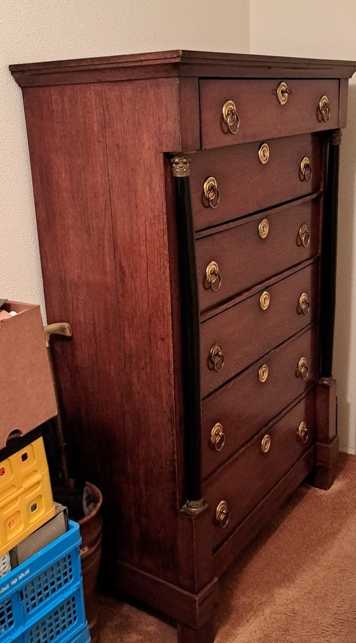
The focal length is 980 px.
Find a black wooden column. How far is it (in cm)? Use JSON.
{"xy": [189, 332], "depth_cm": 234.2}
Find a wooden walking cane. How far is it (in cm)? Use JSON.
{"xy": [57, 419], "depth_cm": 252.4}
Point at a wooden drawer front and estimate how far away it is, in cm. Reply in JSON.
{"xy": [258, 467], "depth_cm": 281.8}
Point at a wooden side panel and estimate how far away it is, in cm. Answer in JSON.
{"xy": [113, 295], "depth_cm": 242.5}
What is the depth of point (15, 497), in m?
2.174
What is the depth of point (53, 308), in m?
2.579
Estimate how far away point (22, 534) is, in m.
2.194
